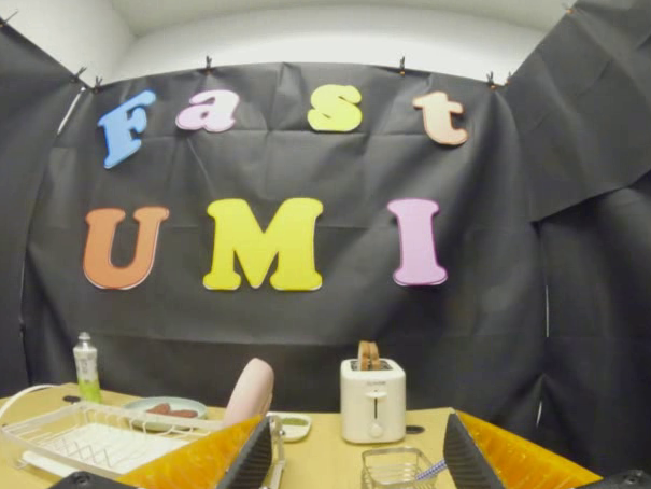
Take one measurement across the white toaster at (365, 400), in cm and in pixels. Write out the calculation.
Actual span ≈ 11.8 cm
Edge pixels: (340, 400), (405, 400)
Span in pixels = 405 - 340 = 65 px
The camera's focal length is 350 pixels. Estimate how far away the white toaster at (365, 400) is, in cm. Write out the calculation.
Depth = focal length · actual span / span in pixels = 350 · 11.8 / 65 = 63.5 cm
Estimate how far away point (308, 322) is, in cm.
93.4
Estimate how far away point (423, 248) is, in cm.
101.3
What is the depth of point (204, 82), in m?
0.989
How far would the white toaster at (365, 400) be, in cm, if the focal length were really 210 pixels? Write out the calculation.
Depth = focal length · actual span / span in pixels = 210 · 11.8 / 65 = 38.1 cm
